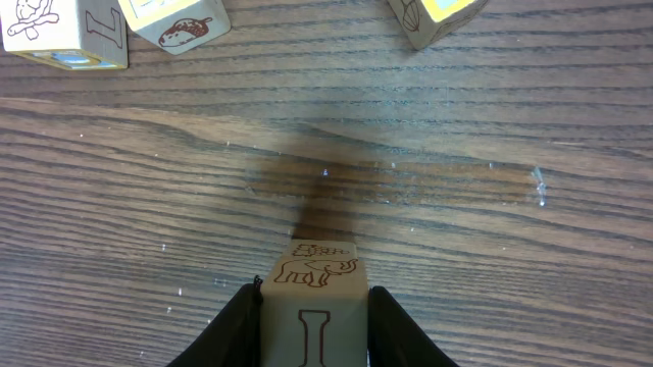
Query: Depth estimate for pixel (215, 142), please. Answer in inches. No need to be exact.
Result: I'd say 6 inches.
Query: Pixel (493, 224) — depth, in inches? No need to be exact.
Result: 6 inches, roughly.
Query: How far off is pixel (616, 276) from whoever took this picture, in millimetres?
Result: 143 millimetres or so.
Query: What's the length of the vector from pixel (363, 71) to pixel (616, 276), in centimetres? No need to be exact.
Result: Around 14 centimetres.
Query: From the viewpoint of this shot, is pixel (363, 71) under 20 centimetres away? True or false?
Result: true
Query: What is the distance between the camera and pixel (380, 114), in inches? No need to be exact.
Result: Looks like 6 inches.
